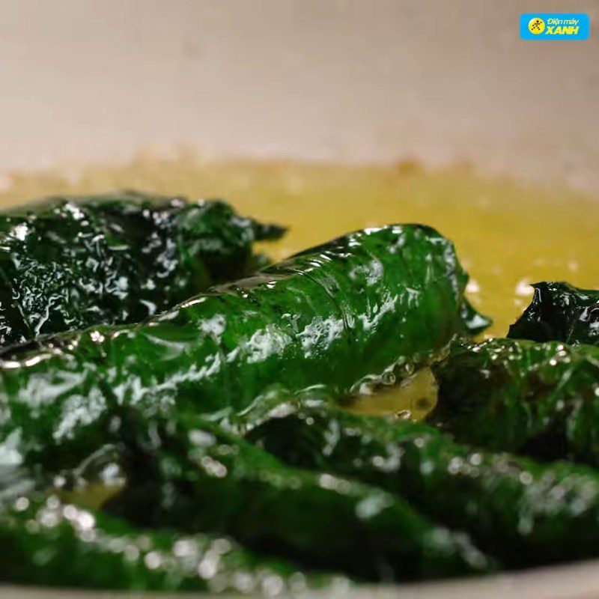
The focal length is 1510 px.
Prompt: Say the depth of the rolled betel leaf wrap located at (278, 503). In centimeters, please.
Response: 25.6cm

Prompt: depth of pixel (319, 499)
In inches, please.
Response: 10.0in

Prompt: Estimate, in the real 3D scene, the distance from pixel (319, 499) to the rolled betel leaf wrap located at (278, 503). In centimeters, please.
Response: 0.7cm

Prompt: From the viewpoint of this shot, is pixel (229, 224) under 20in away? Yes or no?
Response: yes

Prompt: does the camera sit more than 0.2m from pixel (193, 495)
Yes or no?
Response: yes

